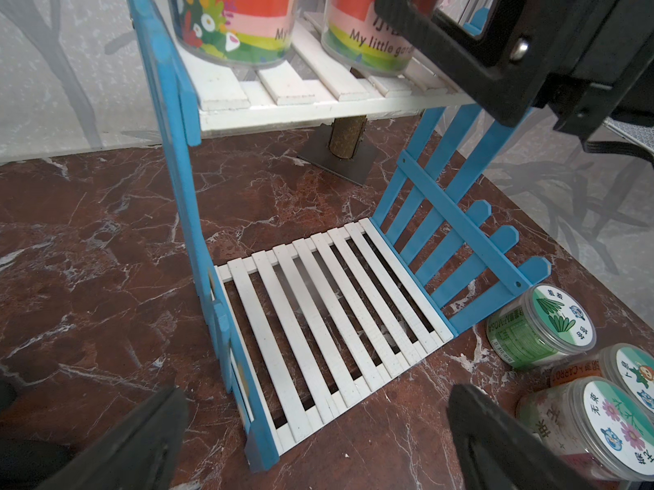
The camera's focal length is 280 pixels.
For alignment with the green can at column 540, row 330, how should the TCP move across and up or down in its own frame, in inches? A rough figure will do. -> 11in to the right, 6in down
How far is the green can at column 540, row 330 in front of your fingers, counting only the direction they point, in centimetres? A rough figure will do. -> about 19cm
